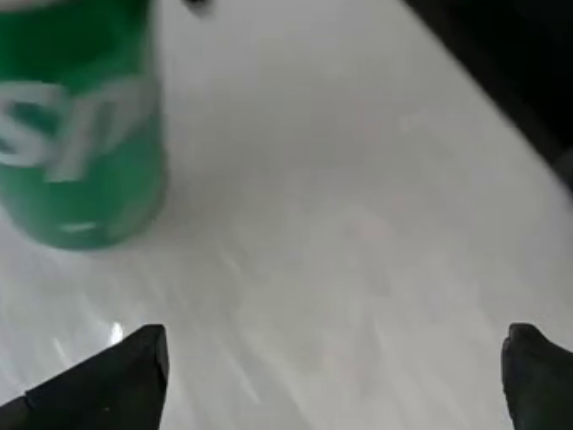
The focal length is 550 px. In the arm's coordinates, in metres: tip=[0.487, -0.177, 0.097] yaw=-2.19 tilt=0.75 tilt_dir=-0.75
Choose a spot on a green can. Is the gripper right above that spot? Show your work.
Green can: at (32, 68)
Where the gripper would land: (283, 415)
Offset right in the picture ~ -0.067 m
Offset up in the picture ~ 0.060 m
Picture right, in the arm's axes = (cos(yaw), sin(yaw)) = (cos(-2.19), sin(-2.19)) = (-0.580, -0.814)
Picture up, in the arm's axes = (-sin(yaw), cos(yaw)) = (0.814, -0.580)
Move = offset right * picture right + offset up * picture up = -0.067 * (-0.580, -0.814) + 0.060 * (0.814, -0.580) = (0.088, 0.020) m
Target = tip + move = (0.487, -0.177) + (0.088, 0.020) = (0.575, -0.157) m
Distance to move = sqrt(0.088**2 + 0.020**2) = 0.090 m
Lined up (within 0.02 m)? 0.090 >= 0.02, so no
